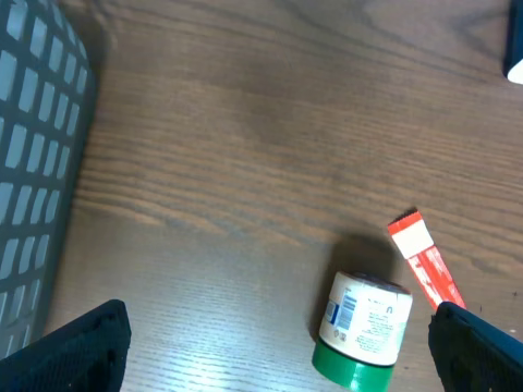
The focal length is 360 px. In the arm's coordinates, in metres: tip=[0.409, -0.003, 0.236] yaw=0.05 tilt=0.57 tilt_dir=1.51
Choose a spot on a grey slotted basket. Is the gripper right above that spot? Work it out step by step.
Grey slotted basket: at (11, 85)
Spot straight below the gripper: (258, 259)
Error right in the image ≈ -0.147 m
Error up in the image ≈ 0.107 m
Image right, in the arm's axes = (cos(yaw), sin(yaw)) = (cos(0.05), sin(0.05)) = (0.999, 0.050)
Image up, in the arm's axes = (-sin(yaw), cos(yaw)) = (-0.050, 0.999)
Move = error right × image right + error up × image up = -0.147 × (0.999, 0.050) + 0.107 × (-0.050, 0.999) = (-0.152, 0.100) m
Goal = tip + move = (0.409, -0.003) + (-0.152, 0.100) = (0.257, 0.097) m
Distance to move = √((-0.152)² + 0.100²) = 0.182 m
Lined up (within 0.02 m)? 0.182 ≥ 0.02, so no
